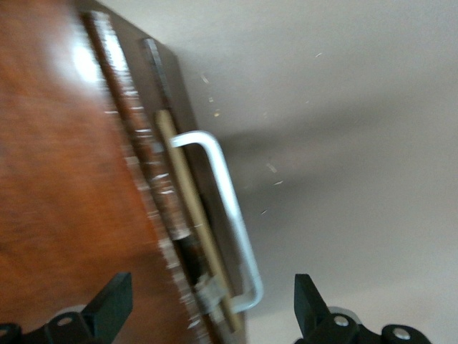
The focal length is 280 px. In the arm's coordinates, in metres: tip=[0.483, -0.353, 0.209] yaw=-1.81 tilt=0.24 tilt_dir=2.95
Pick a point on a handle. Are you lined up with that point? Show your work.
Handle: at (230, 208)
Where the gripper would land: (221, 167)
Error right in the picture ≈ 0.011 m
Error up in the picture ≈ 0.010 m (measured parallel to the ground, though from here the point appears below the landing spot)
Picture right, in the arm's axes = (cos(yaw), sin(yaw)) = (cos(-1.81), sin(-1.81)) = (-0.237, -0.972)
Picture up, in the arm's axes = (-sin(yaw), cos(yaw)) = (0.972, -0.237)
Move = error right × picture right + error up × picture up = 0.011 × (-0.237, -0.972) + 0.010 × (0.972, -0.237) = (0.007, -0.013) m
Target = tip + move = (0.483, -0.353) + (0.007, -0.013) = (0.490, -0.366) m
Distance to move = √(0.007² + (-0.013)²) = 0.015 m
Lined up (within 0.02 m)? 0.015 < 0.02, so yes
